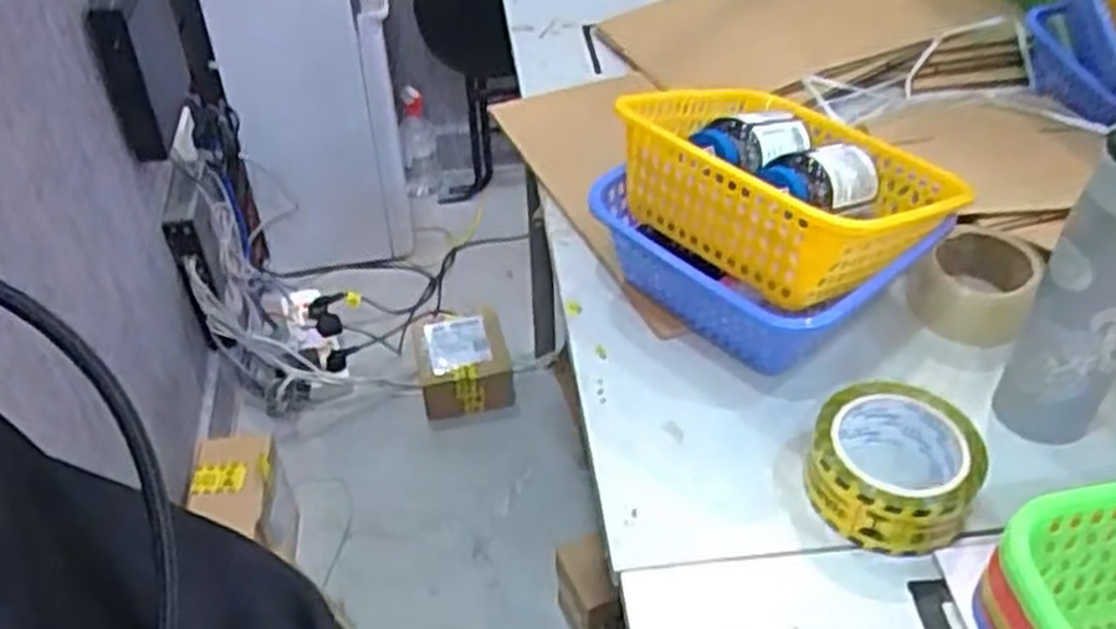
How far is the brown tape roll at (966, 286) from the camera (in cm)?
77.0
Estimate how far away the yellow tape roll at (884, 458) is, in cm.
63.1
